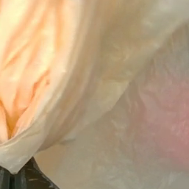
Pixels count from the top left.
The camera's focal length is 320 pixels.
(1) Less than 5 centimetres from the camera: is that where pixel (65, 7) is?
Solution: No
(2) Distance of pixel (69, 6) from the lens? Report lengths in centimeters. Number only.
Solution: 9.9
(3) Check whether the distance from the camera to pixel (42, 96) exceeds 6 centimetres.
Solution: Yes
